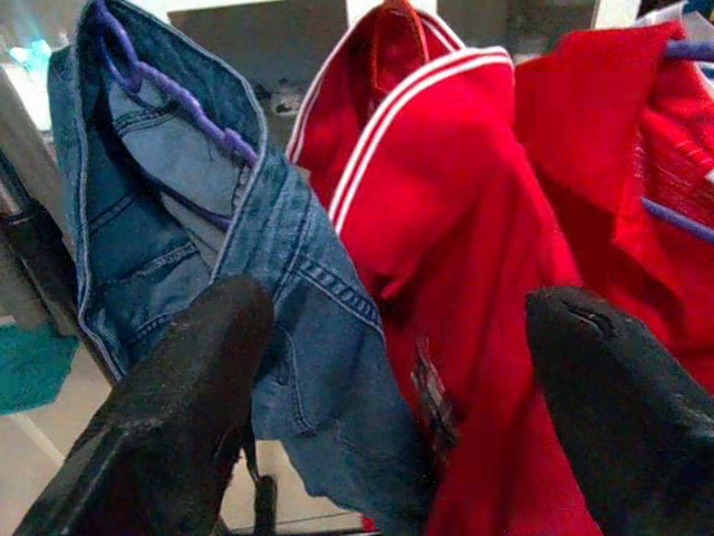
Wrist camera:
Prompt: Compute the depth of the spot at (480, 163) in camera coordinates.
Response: The depth is 20.4 centimetres.

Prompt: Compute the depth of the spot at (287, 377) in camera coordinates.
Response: The depth is 28.0 centimetres.

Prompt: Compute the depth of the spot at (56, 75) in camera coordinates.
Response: The depth is 26.7 centimetres.

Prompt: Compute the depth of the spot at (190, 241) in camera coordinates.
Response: The depth is 35.2 centimetres.

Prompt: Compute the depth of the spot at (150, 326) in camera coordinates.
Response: The depth is 34.0 centimetres.

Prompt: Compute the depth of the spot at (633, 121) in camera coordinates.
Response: The depth is 22.2 centimetres.

